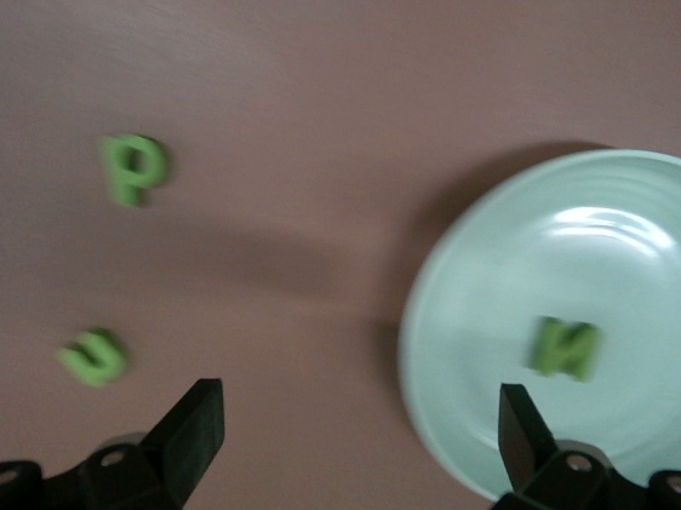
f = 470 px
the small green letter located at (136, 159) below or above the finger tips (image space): above
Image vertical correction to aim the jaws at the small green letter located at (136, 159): up
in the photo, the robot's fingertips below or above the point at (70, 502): above
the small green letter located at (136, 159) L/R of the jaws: left
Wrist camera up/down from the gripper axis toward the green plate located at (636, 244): up
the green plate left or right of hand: right
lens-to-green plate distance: 9.6 inches
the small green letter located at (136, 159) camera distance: 8.8 inches
